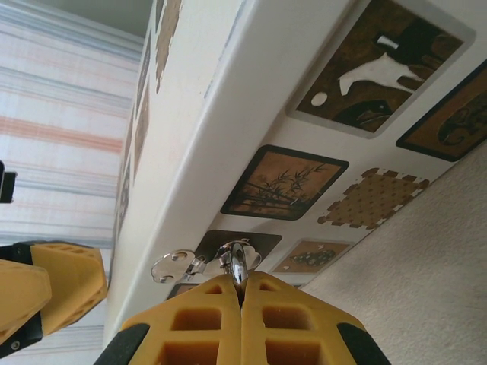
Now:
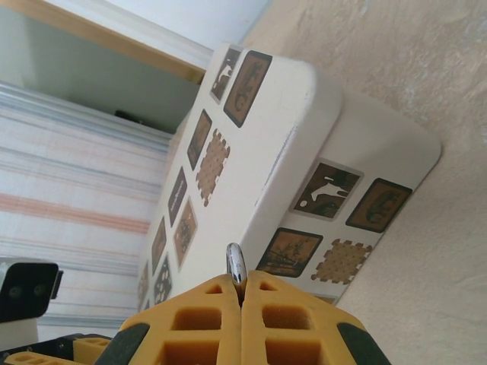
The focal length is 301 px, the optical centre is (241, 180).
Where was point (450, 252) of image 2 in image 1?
out of view
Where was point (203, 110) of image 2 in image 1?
out of view
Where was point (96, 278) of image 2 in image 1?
[97, 202]
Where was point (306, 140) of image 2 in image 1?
out of view
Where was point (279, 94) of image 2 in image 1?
out of view
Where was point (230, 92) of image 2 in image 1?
out of view
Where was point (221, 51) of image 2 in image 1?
out of view
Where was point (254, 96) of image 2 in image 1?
out of view
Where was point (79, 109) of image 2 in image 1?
[59, 14]
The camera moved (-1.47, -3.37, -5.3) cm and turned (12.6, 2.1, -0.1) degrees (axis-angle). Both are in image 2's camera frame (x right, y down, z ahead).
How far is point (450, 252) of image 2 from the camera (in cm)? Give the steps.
Same point in image 1: out of view, so can't triangulate
Depth ~ 13.3 cm
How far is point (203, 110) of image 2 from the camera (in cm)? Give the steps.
Same point in image 1: out of view, so can't triangulate
Depth ~ 23.4 cm
